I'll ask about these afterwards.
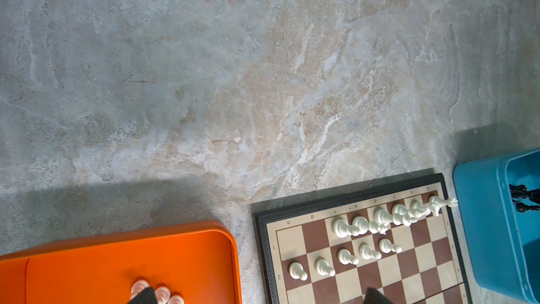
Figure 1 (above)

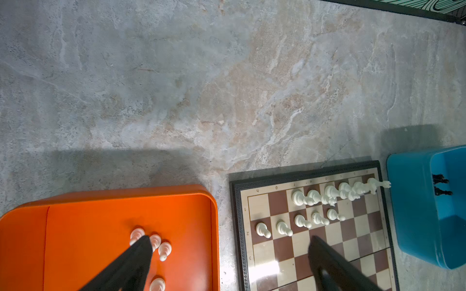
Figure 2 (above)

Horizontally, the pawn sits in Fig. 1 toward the right.
